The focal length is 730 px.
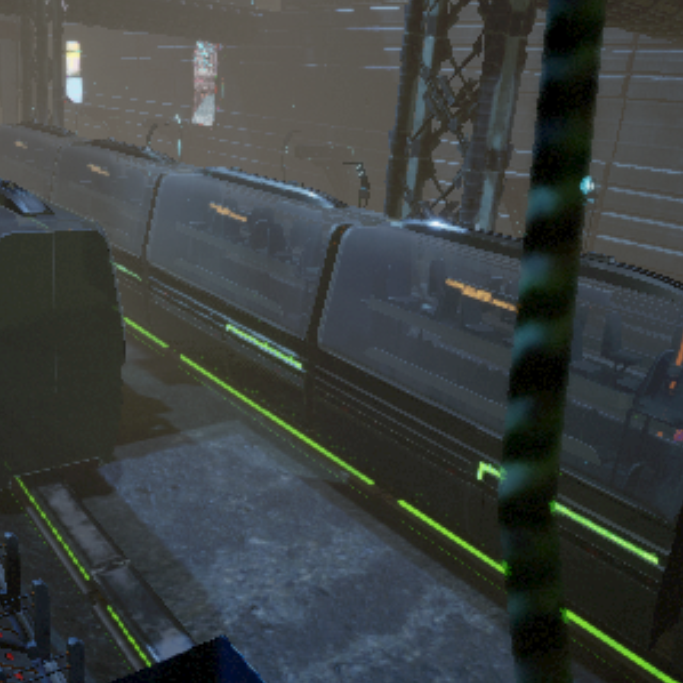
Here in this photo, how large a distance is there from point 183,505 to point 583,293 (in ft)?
29.7

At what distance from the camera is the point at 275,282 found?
21320mm

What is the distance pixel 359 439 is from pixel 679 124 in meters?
19.2

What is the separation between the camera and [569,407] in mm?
14415

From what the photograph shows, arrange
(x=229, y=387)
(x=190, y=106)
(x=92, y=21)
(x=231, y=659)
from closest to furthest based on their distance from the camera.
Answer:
(x=231, y=659)
(x=229, y=387)
(x=92, y=21)
(x=190, y=106)

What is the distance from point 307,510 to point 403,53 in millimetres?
11311

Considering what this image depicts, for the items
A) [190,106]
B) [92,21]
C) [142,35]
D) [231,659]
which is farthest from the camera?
[142,35]

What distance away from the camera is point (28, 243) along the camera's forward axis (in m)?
12.4

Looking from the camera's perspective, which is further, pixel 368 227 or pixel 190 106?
pixel 190 106

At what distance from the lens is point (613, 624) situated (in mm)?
11610

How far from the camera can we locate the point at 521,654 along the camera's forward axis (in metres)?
0.21

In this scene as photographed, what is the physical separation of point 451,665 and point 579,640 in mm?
2449

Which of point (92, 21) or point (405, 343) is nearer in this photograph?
point (405, 343)

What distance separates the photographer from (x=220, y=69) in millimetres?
48684

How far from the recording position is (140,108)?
58.2 meters

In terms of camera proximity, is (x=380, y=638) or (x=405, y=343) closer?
(x=380, y=638)

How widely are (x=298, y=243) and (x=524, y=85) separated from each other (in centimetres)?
1707

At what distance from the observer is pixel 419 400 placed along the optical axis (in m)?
13.8

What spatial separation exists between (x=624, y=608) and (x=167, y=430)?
11483 millimetres

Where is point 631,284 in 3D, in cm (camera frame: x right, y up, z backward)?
(442, 88, -1153)

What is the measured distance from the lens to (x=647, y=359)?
1295 centimetres

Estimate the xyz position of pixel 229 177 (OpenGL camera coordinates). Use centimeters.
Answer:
(-310, 448, -1972)

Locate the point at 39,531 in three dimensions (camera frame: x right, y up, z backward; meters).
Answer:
(-5.79, -3.62, -13.66)
